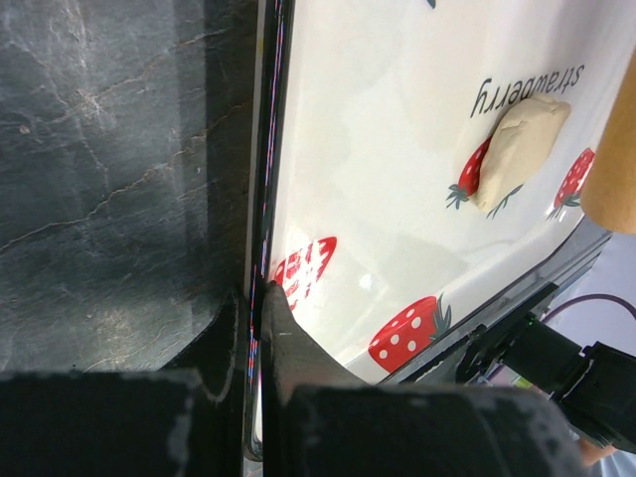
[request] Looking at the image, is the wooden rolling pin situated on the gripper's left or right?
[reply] right
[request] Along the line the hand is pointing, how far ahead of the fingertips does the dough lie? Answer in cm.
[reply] 8.8
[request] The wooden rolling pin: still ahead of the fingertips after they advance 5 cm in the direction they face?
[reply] Yep.
